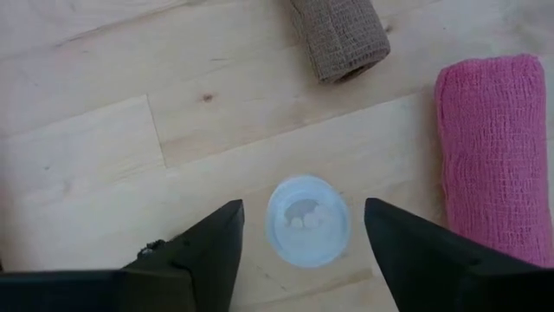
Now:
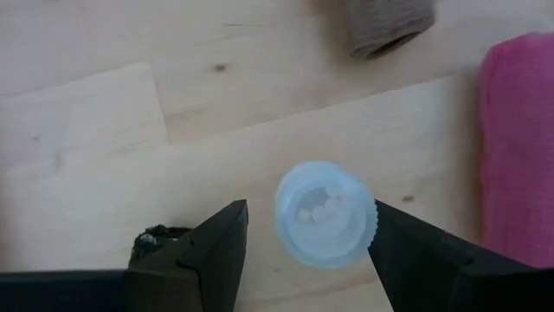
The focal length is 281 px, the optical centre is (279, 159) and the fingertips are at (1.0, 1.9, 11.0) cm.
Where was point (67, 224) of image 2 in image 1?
[76, 242]
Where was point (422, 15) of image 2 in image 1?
[375, 48]
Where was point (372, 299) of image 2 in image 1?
[357, 298]
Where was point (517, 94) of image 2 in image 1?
[463, 111]
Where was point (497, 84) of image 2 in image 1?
[447, 102]
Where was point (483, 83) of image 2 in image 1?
[437, 102]
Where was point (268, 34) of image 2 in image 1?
[248, 66]
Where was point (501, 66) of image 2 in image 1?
[448, 87]
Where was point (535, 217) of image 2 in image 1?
[485, 217]
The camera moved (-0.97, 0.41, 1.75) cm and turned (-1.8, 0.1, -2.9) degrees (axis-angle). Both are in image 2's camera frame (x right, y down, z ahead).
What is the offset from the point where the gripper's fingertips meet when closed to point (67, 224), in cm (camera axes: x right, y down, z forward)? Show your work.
Match in image 1: (76, 242)
Lens distortion: small
With the camera's turn undone = (76, 242) rotated by (1.8, -0.1, 2.9) degrees = (73, 222)
Shift in x = 73 − 67 = 6 px, too small to triangulate
Depth by eye ≈ 14.9 cm
Right of the camera ≈ -11.4 cm
Down from the camera ≈ 3.5 cm
From the fingertips = (right, down, depth) − fingertips = (-11.4, 3.5, 14.9) − (1.0, 1.9, 11.0) = (-12.4, 1.6, 3.9) cm
Would the fingertips close on that exact spot? no
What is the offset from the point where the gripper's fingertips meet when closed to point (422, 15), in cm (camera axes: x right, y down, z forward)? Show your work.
Match in image 1: (375, 48)
Lens distortion: small
With the camera's turn undone = (375, 48) rotated by (1.8, -0.1, 2.9) degrees = (381, 43)
Shift in x = 381 − 422 = -41 px
Pixels from centre = 381 − 279 = 102 px
Depth = (focal length × move right − pixels from centre × move ahead) ÷ shift = (281 × (-0.97) − 102 × 1.75) ÷ (-41) = (-272.57 − 178.5) ÷ (-41) = -451.07 ÷ (-41) = 11.0 cm
Right of the camera = (x − centre x) × depth ÷ focal length = (422 − 279) × 11.0 ÷ 281 = 5.6 cm
Down from the camera = (y − centre y) × depth ÷ focal length = (15 − 159) × 11.0 ÷ 281 = -5.6 cm
From the fingertips = (right, down, depth) − fingertips = (5.6, -5.6, 11.0) − (1.0, 1.9, 11.0) = (4.6, -7.5, 0.0) cm
Would the fingertips close on that exact spot? no
